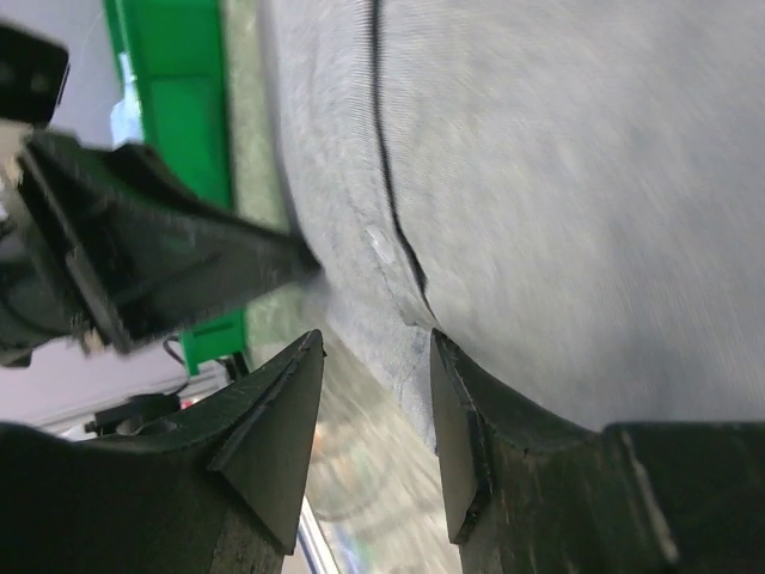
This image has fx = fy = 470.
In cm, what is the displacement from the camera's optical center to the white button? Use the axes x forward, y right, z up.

[18.2, -0.3, 1.4]

